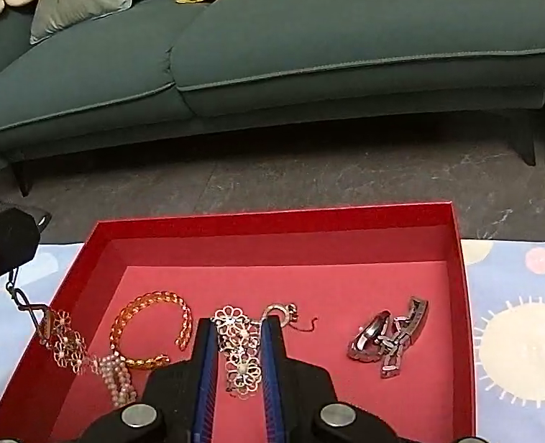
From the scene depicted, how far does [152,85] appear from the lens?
2.665ft

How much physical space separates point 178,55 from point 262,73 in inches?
7.13

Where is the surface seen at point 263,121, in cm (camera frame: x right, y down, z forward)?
(-1.6, -19.2, 83.5)

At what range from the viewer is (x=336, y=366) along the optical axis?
0.763ft

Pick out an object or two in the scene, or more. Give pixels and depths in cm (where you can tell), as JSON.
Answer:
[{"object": "silver watch", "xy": [391, 339], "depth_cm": 22.5}, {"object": "silver flower-link earring", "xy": [239, 360]}, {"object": "gold bracelet", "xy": [151, 331]}, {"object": "pearl string", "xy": [118, 382]}, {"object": "red tray", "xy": [272, 225], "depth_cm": 26.9}]

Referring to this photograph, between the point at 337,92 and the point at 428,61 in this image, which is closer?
the point at 428,61

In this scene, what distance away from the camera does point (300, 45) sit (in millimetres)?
697

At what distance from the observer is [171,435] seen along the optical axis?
7.3 cm

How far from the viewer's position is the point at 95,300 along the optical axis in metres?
0.289

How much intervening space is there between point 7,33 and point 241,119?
90.8 centimetres

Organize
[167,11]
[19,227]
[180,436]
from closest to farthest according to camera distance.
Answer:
[180,436], [19,227], [167,11]

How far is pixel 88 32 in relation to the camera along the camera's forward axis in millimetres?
997

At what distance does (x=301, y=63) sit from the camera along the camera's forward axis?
2.312ft

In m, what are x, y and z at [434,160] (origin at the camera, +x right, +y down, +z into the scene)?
(0.353, -0.130, 0.910)

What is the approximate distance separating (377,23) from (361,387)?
608mm

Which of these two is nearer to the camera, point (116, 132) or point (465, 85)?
point (465, 85)

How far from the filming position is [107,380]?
0.777ft

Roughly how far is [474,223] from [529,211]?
0.391 feet
